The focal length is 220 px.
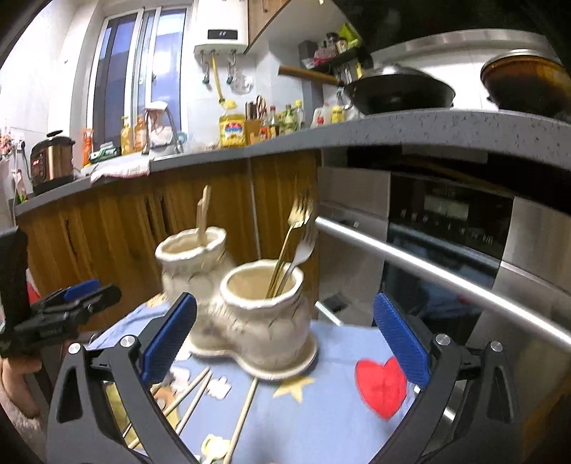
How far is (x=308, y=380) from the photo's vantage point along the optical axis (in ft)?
0.689

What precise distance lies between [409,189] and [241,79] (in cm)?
141.9

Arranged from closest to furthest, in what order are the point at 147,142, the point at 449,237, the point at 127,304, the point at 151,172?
the point at 449,237 → the point at 151,172 → the point at 127,304 → the point at 147,142

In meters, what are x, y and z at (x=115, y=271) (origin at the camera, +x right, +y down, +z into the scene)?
(-0.704, 0.157, 0.718)

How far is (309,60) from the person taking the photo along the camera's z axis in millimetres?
972

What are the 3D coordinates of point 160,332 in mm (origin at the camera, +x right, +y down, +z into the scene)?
(-50, 40, 74)

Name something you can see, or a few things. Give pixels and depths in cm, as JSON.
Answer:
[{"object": "gold fork", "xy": [294, 222], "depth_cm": 24.5}, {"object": "grey bench", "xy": [393, 128], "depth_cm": 23.8}, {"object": "steel oven", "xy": [446, 242], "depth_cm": 23.2}, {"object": "silver fork", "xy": [302, 255], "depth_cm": 22.5}]

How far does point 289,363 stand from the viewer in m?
0.213

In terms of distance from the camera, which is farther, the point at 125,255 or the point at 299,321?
the point at 125,255

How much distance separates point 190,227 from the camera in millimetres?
837

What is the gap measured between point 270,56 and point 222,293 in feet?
4.602

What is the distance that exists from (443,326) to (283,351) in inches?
11.68

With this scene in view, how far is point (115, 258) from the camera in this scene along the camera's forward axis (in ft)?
2.322

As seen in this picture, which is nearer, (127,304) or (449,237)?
(449,237)

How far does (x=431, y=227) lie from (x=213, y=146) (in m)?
1.186

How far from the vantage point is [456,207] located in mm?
211

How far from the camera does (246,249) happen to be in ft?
3.213

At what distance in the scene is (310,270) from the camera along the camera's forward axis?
0.595m
